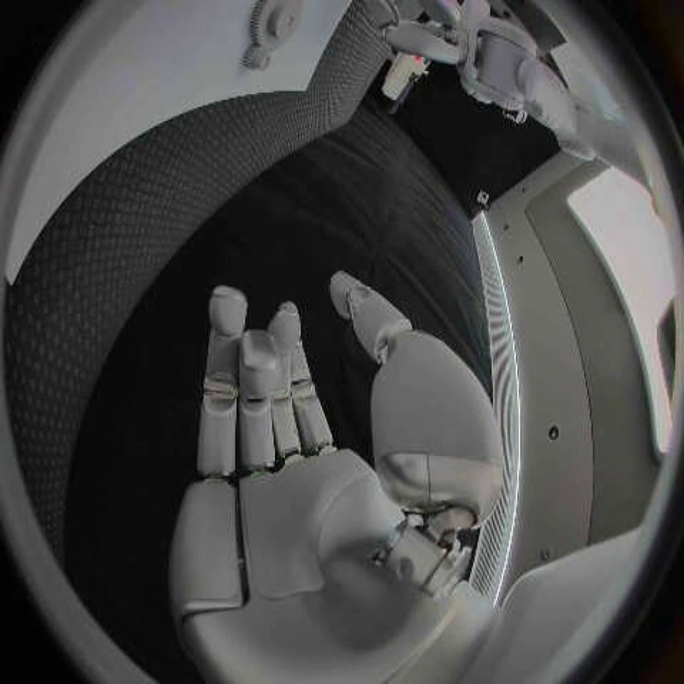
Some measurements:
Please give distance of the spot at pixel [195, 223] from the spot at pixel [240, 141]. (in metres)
Just about 0.10 m.
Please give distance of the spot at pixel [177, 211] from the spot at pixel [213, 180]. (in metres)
Just about 0.06 m.
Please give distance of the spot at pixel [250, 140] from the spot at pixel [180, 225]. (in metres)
Just about 0.13 m.
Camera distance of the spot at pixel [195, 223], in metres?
Around 0.19 m.
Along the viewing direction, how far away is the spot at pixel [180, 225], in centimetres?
17 cm from the camera.
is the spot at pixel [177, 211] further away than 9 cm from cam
yes
